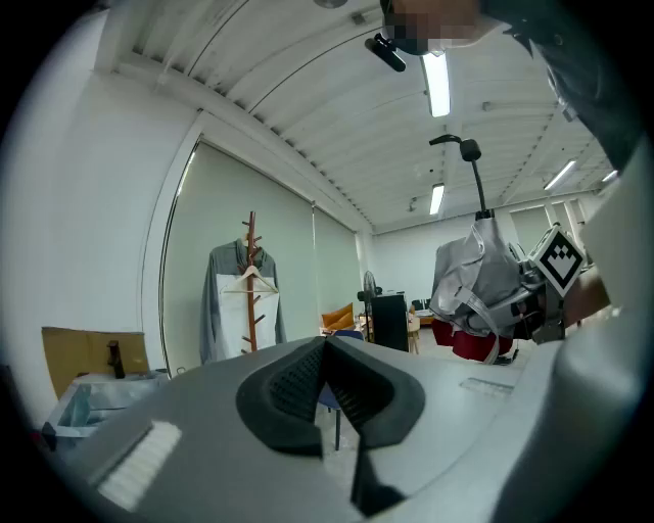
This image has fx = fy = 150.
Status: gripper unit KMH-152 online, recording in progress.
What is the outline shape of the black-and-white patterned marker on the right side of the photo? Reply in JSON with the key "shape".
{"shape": "square"}

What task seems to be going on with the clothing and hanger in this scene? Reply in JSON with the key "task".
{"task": "handling clothes on a coat rack, perhaps hanging them up or taking them down"}

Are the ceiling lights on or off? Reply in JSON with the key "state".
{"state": "on"}

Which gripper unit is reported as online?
KMH-152

What depth would a depth sensor at the camera report for the coat rack at (250, 276) in centimeters?
83.6

How far is the surface at (262, 303) from where the picture was taken in centimeters?
91.1

